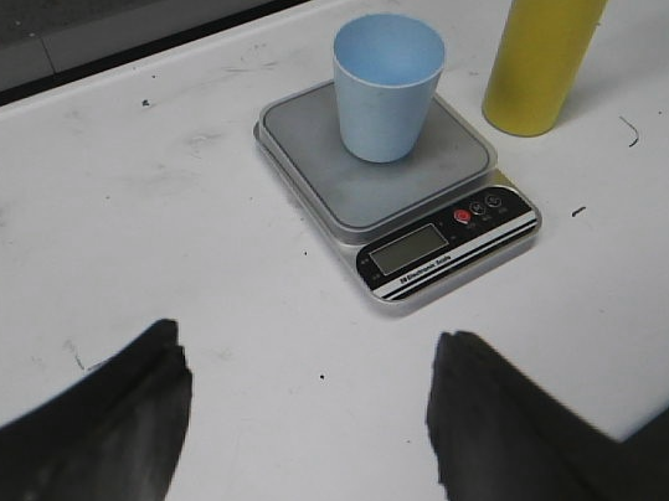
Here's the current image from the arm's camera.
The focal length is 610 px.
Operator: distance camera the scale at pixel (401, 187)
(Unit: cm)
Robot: The scale at pixel (401, 187) sits about 43.8 centimeters away.
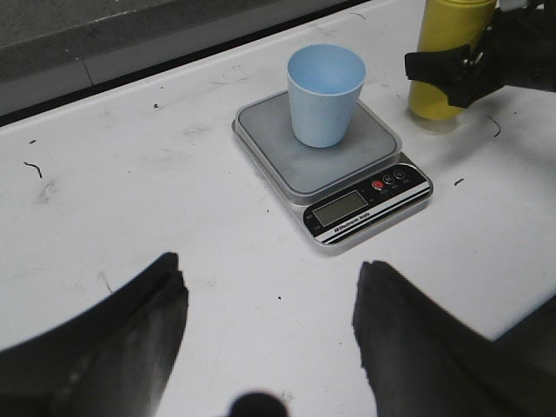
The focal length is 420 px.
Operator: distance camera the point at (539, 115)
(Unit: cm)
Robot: The point at (539, 115) sits about 53.8 centimeters away.
